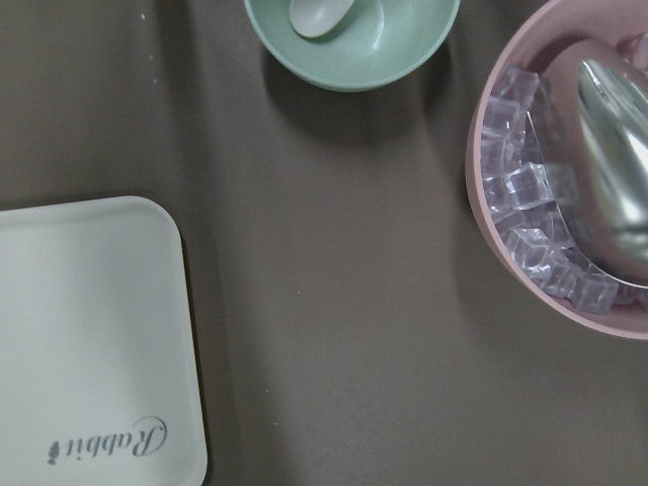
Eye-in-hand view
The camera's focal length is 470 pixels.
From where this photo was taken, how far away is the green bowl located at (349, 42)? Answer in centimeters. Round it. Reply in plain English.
Looks like 34 cm.
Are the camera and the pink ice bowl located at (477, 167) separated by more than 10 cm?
Yes
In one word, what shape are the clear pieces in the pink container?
Cubes
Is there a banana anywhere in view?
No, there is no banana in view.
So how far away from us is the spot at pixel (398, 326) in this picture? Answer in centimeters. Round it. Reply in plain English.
Around 34 cm.
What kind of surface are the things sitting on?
They are sitting on a plain, dark grey-brown surface.
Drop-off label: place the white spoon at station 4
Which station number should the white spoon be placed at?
The white spoon should be placed at station 4.
